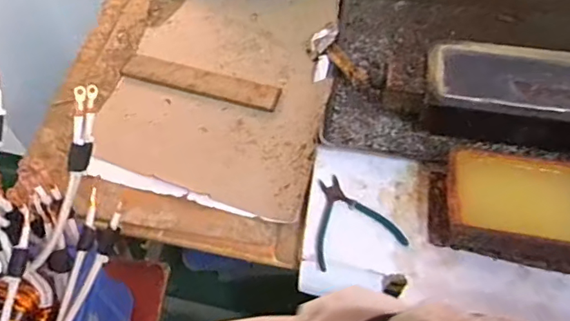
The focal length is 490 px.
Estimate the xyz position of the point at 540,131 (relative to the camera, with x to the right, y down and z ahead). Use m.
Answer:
(0.379, -0.044, 0.758)

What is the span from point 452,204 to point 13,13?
1.456 m

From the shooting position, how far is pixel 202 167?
80.5cm

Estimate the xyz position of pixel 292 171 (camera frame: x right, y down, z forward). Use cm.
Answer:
(1.0, 1.7, 78.1)

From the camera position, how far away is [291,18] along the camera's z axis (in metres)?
0.963

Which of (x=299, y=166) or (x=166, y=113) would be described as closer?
(x=299, y=166)

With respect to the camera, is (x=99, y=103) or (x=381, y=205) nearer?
(x=381, y=205)

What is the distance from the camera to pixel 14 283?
1.714 feet

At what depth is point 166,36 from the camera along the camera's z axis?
97.4 cm

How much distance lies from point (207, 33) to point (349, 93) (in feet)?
1.072

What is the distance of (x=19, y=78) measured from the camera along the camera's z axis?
1.612 m

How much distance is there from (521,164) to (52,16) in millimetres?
1448

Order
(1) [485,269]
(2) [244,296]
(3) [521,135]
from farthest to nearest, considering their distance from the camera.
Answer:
(2) [244,296] > (3) [521,135] > (1) [485,269]

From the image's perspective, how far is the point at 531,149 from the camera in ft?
2.574

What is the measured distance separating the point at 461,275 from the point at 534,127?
10.06 inches

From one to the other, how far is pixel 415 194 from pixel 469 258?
115 mm

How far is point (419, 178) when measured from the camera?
76.1cm

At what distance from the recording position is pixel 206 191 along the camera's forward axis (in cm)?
78.5

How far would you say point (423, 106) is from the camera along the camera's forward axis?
772 mm

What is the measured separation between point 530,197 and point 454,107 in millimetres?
165

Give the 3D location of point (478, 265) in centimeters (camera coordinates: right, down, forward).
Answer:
(26.1, 14.3, 68.8)

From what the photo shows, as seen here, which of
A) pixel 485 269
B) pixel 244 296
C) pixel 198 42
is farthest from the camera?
pixel 244 296

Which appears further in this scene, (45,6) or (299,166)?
(45,6)
